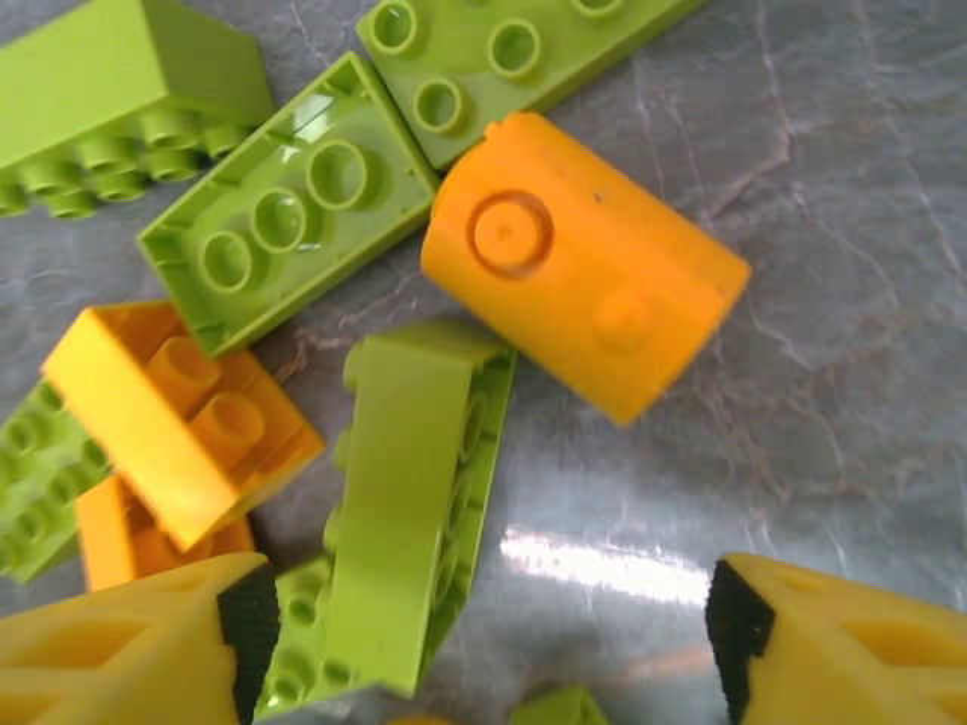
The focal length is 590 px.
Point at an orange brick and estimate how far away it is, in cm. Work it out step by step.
Position in the image: (582, 265)
Endpoints: (452, 169), (696, 353)
Size in the image = sqrt((696 - 452)**2 + (353 - 169)**2) = 306 px
Physical size ~ 4.5 cm
Depth = focal length * physical size / size in the image = 590 * 4.5 / 306 = 8.7 cm
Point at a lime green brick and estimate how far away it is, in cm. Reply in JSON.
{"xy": [401, 515], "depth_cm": 10.0}
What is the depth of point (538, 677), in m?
0.134
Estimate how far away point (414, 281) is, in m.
0.125
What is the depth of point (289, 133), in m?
0.114
